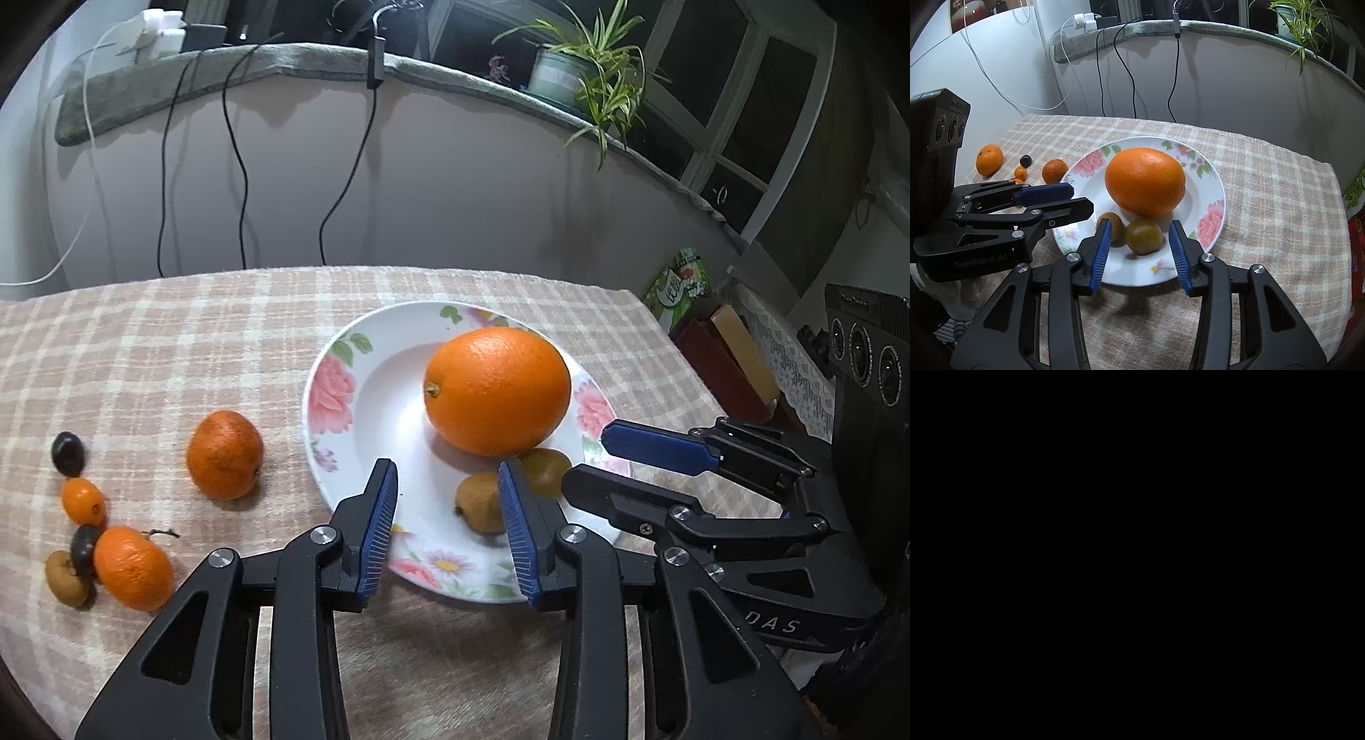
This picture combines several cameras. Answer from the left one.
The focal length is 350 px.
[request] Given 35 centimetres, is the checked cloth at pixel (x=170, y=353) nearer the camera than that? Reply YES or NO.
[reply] YES
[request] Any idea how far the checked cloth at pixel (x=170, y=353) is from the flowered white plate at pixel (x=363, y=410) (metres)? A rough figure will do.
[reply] 0.14 metres
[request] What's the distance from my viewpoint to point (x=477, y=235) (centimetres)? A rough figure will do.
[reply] 50 centimetres
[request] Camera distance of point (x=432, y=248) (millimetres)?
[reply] 497 millimetres
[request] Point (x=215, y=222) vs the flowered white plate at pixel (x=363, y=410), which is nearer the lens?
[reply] The flowered white plate at pixel (x=363, y=410)
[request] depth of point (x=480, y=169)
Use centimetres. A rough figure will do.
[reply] 42 centimetres
